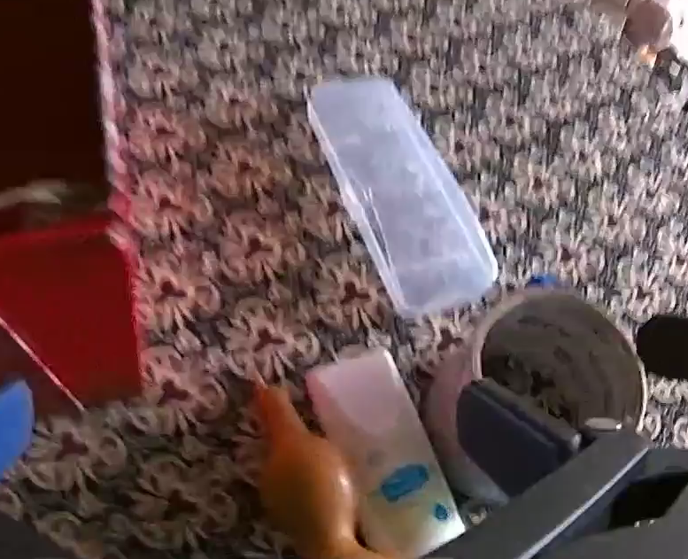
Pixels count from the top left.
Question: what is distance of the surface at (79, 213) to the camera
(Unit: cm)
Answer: 16.5cm

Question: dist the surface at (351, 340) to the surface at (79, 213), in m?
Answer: 0.169m

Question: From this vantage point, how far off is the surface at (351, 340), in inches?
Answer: 12.2in

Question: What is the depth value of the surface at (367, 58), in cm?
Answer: 41.8cm

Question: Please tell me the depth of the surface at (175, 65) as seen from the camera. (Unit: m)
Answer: 0.380m

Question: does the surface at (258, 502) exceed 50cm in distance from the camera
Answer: no

